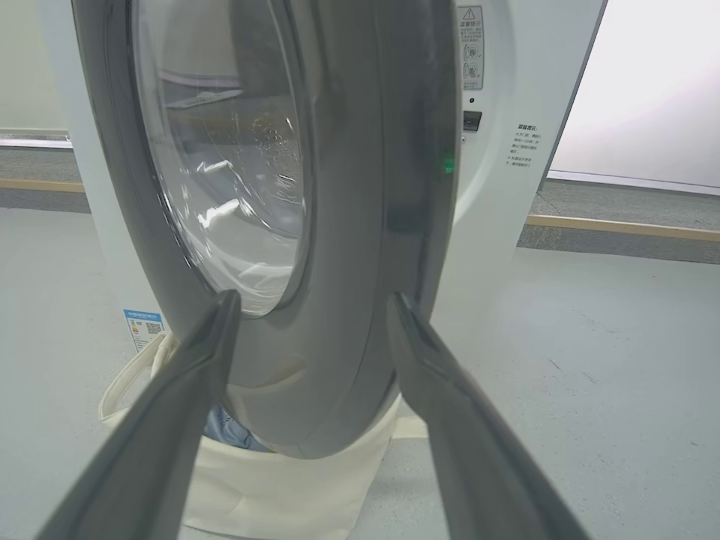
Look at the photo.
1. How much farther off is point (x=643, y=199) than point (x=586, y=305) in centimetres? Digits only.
42.3
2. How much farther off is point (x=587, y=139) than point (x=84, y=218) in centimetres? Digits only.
27.9
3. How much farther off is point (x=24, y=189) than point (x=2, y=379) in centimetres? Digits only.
54.1
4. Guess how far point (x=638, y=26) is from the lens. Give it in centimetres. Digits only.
120.7
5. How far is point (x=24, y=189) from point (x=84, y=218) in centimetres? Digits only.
26.6
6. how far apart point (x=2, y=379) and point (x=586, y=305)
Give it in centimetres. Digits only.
130.3
